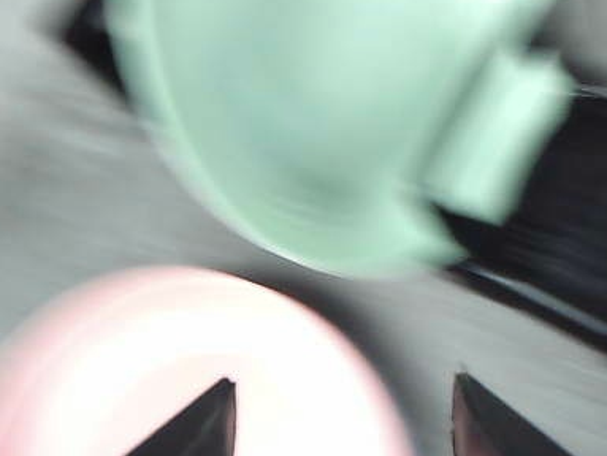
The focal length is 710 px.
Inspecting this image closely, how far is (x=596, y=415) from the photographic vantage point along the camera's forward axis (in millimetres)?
286

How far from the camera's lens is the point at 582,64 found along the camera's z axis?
0.344 m

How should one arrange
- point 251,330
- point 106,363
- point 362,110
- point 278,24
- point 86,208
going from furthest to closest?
point 86,208 → point 106,363 → point 251,330 → point 362,110 → point 278,24

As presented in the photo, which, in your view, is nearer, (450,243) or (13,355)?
(450,243)

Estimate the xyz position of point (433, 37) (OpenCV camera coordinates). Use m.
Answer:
(0.058, -0.085, 0.317)

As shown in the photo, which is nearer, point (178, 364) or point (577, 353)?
point (577, 353)

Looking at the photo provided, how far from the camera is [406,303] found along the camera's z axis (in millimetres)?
330

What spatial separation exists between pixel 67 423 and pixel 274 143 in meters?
0.188

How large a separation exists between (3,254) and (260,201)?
8.58 inches

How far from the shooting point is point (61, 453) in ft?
1.181

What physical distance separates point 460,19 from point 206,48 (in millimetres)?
121

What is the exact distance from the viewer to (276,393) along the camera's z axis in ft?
1.094

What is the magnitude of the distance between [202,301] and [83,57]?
0.457 ft

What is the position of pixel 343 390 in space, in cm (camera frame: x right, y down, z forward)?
(1.8, 7.3, 32.2)

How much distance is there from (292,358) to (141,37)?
0.163 meters

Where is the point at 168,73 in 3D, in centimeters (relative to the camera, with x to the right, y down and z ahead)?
(-4.7, -5.4, 25.1)

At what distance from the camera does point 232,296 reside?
13.42 inches

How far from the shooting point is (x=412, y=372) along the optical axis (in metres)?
0.317

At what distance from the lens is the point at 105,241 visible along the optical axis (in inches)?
15.73

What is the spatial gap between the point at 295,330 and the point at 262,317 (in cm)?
1.9

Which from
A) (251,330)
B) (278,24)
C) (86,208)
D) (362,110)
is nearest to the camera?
(278,24)

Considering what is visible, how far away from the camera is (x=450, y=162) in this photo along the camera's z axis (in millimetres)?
311

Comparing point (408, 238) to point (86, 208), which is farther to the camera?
point (86, 208)
